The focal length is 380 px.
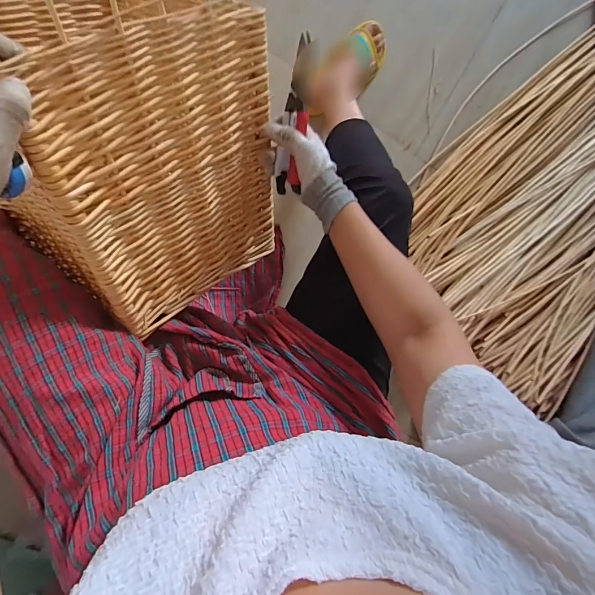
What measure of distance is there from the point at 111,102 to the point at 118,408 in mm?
341

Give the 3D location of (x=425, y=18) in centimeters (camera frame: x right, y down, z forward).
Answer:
(29.6, -64.7, 88.4)

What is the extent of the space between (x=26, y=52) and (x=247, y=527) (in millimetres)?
392

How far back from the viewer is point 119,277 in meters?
0.47

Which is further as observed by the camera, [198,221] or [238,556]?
[198,221]

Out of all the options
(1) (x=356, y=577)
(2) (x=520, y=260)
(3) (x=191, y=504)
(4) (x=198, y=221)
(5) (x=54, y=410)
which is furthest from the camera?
(2) (x=520, y=260)

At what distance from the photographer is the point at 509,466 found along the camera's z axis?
0.24 meters

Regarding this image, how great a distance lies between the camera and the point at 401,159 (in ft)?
3.03

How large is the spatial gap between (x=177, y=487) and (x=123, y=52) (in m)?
0.39

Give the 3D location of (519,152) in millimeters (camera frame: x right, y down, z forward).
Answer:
(517, -338, 887)

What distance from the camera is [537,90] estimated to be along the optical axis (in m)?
0.90

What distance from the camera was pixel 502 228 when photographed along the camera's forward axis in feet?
2.93

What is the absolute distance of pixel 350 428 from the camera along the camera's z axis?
1.581ft

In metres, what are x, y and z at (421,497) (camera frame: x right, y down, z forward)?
(0.083, 0.134, 0.255)

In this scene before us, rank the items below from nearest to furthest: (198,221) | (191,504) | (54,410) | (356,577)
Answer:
(356,577) → (191,504) → (54,410) → (198,221)

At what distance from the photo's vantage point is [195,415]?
440mm

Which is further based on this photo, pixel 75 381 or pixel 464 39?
pixel 464 39

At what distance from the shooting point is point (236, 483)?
284 mm

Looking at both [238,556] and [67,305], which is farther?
[67,305]

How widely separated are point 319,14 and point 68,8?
560 mm

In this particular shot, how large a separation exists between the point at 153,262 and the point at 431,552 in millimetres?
443

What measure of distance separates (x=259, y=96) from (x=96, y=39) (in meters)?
0.21

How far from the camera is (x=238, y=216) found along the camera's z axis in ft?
1.92
